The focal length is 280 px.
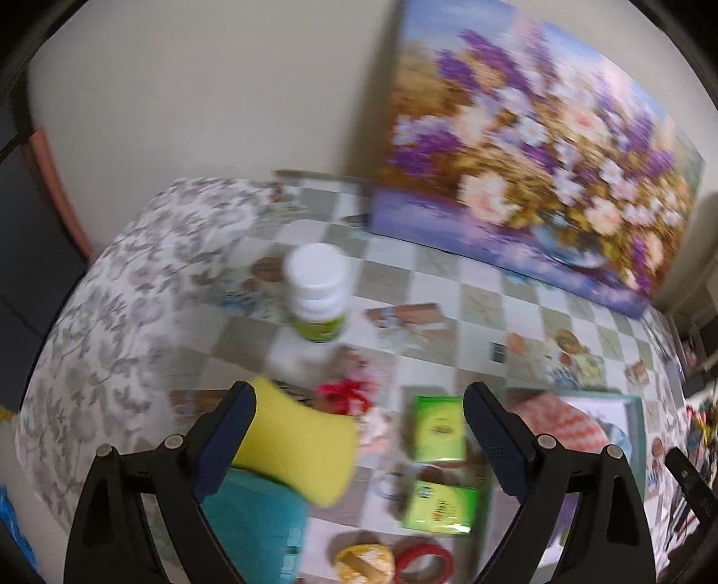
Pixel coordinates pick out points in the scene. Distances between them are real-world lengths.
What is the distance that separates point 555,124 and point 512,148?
79 mm

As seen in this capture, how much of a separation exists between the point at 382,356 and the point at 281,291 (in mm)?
144

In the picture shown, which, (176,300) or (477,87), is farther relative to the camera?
(176,300)

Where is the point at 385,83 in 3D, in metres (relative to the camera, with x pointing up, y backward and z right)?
(0.337, -0.309, 0.041)

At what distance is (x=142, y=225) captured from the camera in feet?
1.286

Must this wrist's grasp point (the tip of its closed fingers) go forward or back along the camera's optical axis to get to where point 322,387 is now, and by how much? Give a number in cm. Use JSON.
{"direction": "forward", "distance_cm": 9.7}

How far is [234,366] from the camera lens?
0.268 m

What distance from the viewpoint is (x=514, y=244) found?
0.347 metres

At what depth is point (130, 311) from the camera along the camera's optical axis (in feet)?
0.953

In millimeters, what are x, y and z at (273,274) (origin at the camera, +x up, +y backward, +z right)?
(44, -341, -108)

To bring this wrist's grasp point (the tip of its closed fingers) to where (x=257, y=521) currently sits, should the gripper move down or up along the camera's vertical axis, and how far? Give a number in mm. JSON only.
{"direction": "down", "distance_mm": 95}

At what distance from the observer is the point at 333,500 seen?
0.501 ft

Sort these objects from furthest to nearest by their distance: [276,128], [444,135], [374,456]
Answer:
[276,128] > [444,135] > [374,456]

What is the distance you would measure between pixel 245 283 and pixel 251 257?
0.046 meters

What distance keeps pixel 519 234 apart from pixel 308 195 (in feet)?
1.090

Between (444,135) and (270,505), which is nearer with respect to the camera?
(270,505)

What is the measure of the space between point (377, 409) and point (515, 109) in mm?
383

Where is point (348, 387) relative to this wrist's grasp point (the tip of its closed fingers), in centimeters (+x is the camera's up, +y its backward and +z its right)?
(-3.1, -9.6, -0.8)

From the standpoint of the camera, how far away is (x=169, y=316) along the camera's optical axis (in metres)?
0.293

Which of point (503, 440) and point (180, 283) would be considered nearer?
point (503, 440)

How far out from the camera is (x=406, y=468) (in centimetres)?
22.5

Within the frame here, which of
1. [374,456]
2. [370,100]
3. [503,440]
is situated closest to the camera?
[503,440]

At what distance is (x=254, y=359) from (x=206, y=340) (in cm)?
6.6

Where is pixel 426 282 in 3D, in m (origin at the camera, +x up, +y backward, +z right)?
(0.034, -0.349, 0.089)

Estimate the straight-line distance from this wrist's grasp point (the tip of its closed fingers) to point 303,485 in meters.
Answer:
0.088

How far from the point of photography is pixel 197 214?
0.408 m

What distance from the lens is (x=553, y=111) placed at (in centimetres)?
21.5
